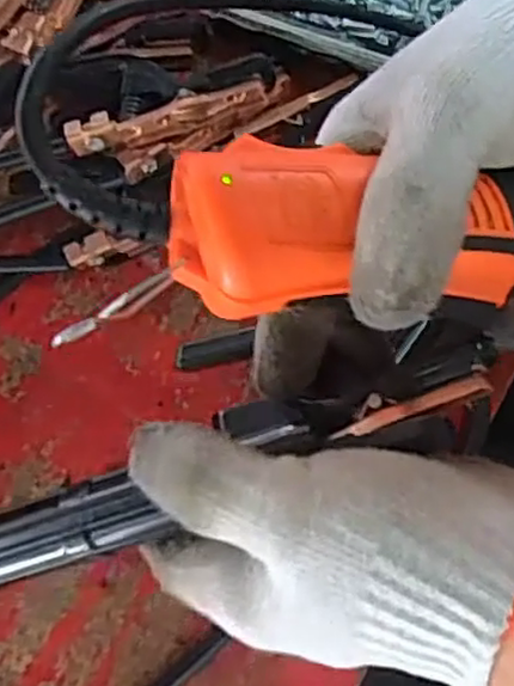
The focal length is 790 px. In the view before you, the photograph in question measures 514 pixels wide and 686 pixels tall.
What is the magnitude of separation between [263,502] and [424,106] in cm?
12.3

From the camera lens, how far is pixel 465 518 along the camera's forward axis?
0.755 ft

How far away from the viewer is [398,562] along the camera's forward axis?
22.6 centimetres

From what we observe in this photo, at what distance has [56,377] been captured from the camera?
17.01 inches

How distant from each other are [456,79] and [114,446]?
28.2cm

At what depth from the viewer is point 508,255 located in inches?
9.22

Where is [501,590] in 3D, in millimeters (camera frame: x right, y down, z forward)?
(69, 68, 221)

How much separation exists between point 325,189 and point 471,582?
117 millimetres

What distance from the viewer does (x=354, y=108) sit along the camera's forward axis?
9.76 inches

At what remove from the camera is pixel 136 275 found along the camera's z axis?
0.42 metres

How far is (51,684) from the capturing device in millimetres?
423

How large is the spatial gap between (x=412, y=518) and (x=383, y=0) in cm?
27.6

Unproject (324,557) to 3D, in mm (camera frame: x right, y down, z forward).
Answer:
(21, 59, 232)

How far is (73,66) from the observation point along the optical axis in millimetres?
405

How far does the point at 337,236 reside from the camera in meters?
0.22

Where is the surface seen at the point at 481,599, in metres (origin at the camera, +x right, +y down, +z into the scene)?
(0.063, 0.070, 0.221)
